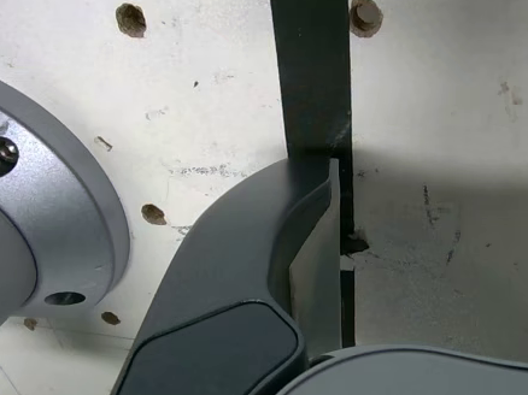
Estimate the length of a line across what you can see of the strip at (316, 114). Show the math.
Actual span ≈ 1.8 cm
Opposite edges: (284, 115), (350, 113)
Span in the image = √((350 − 284)² + (115 − 113)²) = 66 px
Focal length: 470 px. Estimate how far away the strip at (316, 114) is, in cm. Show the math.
Distance = focal length × actual span / span in the image = 470 × 1.8 / 66 = 12.8 cm
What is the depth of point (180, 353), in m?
0.069
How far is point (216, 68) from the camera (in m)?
0.126
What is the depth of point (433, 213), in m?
0.141
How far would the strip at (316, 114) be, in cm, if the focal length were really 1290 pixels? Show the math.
Distance = focal length × actual span / span in the image = 1290 × 1.8 / 66 = 35.2 cm
